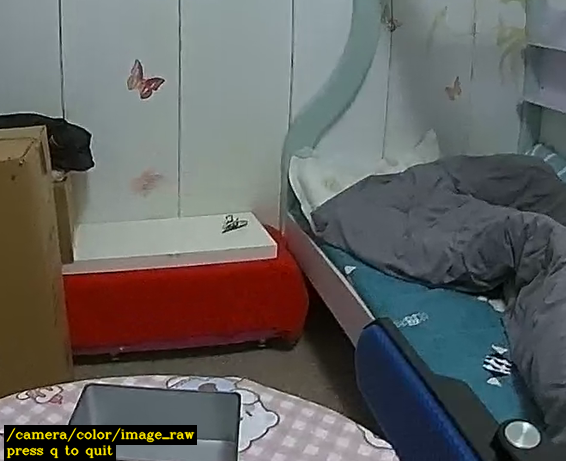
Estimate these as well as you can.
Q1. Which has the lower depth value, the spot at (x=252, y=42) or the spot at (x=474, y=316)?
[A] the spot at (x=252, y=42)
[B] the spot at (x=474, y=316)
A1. B

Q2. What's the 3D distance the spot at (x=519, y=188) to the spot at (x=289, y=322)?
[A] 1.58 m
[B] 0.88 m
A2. B

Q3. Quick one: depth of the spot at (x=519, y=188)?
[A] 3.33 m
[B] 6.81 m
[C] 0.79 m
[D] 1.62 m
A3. D

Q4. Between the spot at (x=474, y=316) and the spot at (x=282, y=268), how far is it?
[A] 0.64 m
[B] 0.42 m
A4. A

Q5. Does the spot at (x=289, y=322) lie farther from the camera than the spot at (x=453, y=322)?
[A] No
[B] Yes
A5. B

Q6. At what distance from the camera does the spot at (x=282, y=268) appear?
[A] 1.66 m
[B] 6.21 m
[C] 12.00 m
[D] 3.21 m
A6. A

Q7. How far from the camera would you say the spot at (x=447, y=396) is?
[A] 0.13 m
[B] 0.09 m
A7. B

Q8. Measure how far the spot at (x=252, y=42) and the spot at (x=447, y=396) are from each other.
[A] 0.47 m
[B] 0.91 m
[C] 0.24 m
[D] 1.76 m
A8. D

